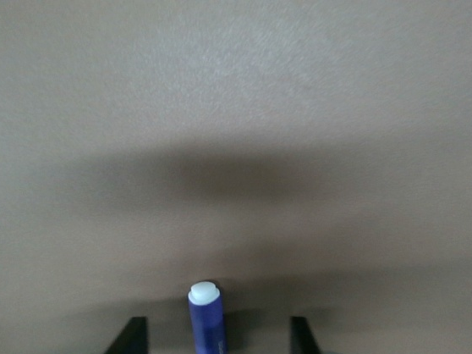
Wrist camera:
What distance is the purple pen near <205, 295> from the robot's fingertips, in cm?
2.5 cm

